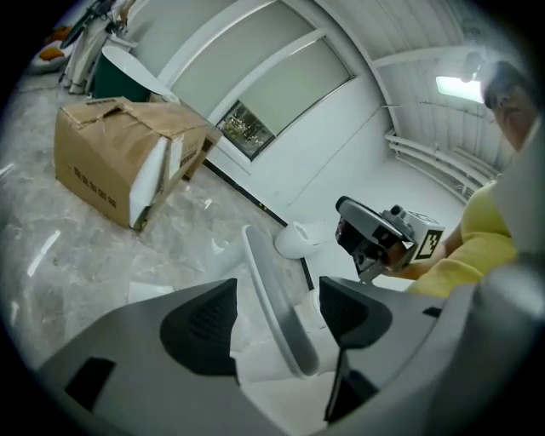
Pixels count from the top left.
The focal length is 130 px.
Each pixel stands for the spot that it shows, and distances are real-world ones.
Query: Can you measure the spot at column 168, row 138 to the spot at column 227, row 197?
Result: Roughly 4 ft in a straight line.
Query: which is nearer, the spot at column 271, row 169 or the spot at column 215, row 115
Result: Going with the spot at column 215, row 115.
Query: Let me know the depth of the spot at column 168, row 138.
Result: 1 ft from the camera.
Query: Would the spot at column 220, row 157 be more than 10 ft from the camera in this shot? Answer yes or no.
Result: no
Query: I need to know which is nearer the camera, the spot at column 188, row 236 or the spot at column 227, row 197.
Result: It's the spot at column 188, row 236.
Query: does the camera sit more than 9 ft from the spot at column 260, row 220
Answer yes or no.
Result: no
